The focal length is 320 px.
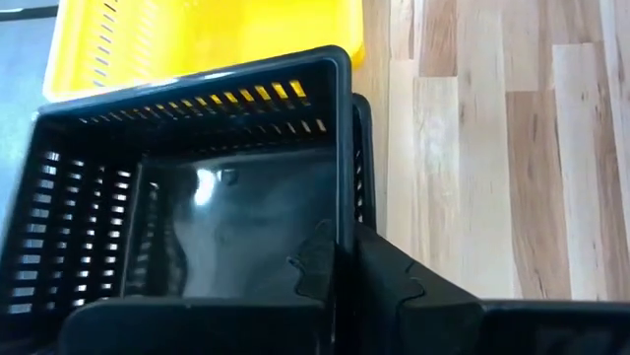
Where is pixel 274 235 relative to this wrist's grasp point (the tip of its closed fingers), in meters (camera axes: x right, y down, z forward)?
(-0.034, 0.011, 0.063)

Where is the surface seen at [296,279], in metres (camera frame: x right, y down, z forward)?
(-0.004, 0.020, 0.065)

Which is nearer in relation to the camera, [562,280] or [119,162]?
[119,162]

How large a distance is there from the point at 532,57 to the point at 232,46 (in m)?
0.32

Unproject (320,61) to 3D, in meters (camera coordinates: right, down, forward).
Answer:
(0.001, -0.046, 0.123)

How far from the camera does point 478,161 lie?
0.31 metres

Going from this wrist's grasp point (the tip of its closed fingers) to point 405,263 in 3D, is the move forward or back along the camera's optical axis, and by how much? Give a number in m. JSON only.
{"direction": "back", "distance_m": 0.036}

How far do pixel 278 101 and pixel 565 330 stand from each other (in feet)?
0.44

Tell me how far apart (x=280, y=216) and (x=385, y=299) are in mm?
113

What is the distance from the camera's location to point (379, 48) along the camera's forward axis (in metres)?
0.36

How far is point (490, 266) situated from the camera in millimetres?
290

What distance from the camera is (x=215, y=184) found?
19.1 cm

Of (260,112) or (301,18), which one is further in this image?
(301,18)

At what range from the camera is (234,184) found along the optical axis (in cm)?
18.8

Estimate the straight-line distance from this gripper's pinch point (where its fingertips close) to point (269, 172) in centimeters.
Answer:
8.6

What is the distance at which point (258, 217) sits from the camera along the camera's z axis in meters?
0.18

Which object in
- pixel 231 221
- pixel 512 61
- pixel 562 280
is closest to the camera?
pixel 231 221

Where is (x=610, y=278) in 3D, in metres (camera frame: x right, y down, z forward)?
(0.250, 0.083, 0.268)

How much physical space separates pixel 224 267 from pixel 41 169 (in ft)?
0.36

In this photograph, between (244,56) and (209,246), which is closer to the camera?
(209,246)

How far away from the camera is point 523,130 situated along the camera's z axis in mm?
309

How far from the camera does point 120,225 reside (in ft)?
0.66

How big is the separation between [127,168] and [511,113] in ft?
1.11

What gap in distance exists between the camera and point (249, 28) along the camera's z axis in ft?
1.21

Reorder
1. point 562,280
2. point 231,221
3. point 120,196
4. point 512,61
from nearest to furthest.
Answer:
point 231,221 < point 120,196 < point 562,280 < point 512,61

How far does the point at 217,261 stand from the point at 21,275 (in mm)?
96

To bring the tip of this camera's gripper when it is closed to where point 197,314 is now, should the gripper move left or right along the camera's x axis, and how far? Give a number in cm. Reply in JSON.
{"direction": "left", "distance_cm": 2.3}
